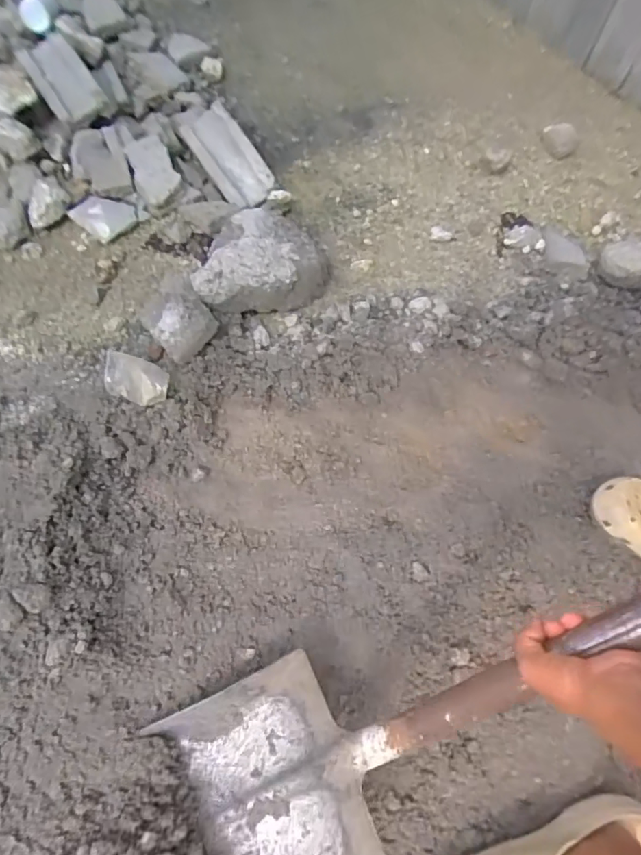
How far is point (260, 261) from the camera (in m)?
0.806
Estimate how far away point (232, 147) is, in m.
0.948
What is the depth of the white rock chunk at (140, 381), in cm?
75.4
